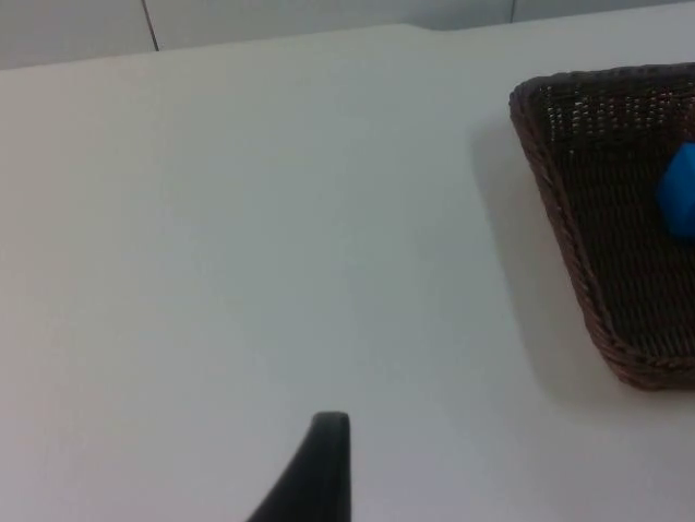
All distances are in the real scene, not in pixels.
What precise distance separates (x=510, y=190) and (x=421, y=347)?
0.18 meters

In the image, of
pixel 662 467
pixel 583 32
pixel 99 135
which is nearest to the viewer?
pixel 662 467

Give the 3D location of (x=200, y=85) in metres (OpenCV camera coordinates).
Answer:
(-0.149, -0.177, 0.685)

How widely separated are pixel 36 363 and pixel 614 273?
416mm

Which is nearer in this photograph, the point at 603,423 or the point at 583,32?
the point at 603,423

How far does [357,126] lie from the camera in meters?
0.63

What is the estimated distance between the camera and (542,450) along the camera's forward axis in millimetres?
413

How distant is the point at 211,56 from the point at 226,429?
0.44m

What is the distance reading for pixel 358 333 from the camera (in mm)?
476

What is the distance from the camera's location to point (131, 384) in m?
0.45

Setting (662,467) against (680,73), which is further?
(680,73)

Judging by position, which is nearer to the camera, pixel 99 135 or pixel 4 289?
pixel 4 289

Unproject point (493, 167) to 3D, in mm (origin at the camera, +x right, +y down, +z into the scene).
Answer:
(128, -82, 589)

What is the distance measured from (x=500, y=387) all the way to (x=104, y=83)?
50.3 centimetres

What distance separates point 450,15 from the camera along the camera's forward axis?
757 mm

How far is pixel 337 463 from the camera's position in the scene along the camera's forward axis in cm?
12.5

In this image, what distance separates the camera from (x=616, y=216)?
53.0cm

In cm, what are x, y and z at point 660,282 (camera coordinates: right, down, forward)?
(22.6, 1.5, 48.5)

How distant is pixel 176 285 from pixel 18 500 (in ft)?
0.58

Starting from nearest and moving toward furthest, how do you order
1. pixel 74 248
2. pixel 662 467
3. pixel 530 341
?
pixel 662 467 → pixel 530 341 → pixel 74 248

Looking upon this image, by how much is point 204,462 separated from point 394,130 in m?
0.35

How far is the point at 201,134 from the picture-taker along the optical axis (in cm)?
63.2

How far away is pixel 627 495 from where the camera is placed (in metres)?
0.39
